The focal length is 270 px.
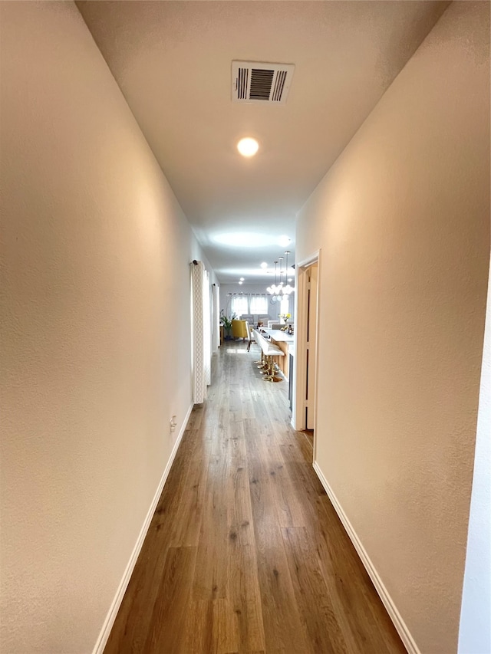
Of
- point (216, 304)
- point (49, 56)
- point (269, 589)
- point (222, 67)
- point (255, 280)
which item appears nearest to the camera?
point (49, 56)

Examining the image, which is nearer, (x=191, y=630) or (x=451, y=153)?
(x=451, y=153)

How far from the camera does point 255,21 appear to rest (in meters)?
0.98

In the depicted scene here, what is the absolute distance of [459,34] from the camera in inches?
34.8

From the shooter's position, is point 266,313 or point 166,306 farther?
point 266,313

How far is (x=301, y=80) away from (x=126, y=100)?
0.88 meters

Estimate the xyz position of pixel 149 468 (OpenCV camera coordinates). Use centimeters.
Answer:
(-67, 98, 183)

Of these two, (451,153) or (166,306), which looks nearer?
(451,153)

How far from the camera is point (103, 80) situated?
3.69 ft

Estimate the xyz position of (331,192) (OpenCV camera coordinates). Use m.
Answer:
(0.65, -1.03, 2.03)

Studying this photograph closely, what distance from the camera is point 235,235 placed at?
4.11 m

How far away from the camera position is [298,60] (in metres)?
1.12

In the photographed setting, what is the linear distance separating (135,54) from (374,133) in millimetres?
1183

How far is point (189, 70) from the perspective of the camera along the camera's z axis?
1.18 meters

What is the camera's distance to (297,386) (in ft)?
10.4

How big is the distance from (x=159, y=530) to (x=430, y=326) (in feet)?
6.64

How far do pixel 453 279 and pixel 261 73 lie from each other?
3.97 ft

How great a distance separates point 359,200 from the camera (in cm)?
158

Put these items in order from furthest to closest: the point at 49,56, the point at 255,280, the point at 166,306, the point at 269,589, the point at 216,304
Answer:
the point at 255,280 > the point at 216,304 > the point at 166,306 > the point at 269,589 > the point at 49,56

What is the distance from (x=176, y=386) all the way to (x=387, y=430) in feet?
6.77

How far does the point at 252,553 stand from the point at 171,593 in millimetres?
485

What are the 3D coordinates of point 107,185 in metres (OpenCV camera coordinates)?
(-0.62, -0.63, 1.18)

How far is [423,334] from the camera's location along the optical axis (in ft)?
3.42
